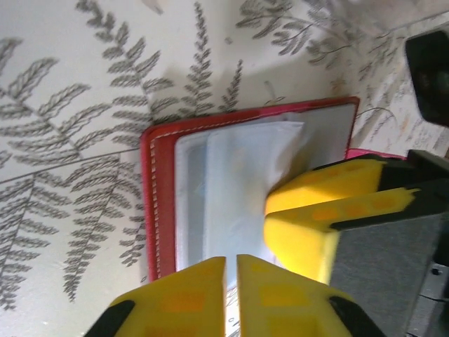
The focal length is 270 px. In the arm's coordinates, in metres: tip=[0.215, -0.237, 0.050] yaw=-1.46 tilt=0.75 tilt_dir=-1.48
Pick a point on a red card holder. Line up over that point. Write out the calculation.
Red card holder: at (158, 140)
Going straight down, the gripper lands at: (181, 228)
Error right in the picture ~ -0.004 m
Error up in the picture ~ 0.040 m
Picture right, in the arm's axes = (cos(yaw), sin(yaw)) = (cos(-1.46), sin(-1.46)) = (0.111, -0.994)
Picture up, in the arm's axes = (-sin(yaw), cos(yaw)) = (0.994, 0.111)
Move = error right * picture right + error up * picture up = -0.004 * (0.111, -0.994) + 0.040 * (0.994, 0.111) = (0.039, 0.008) m
Goal = tip + move = (0.215, -0.237) + (0.039, 0.008) = (0.254, -0.229) m
Distance to move = sqrt(0.039**2 + 0.008**2) = 0.040 m
Lined up before the move (within 0.02 m)? 0.040 >= 0.02, so no
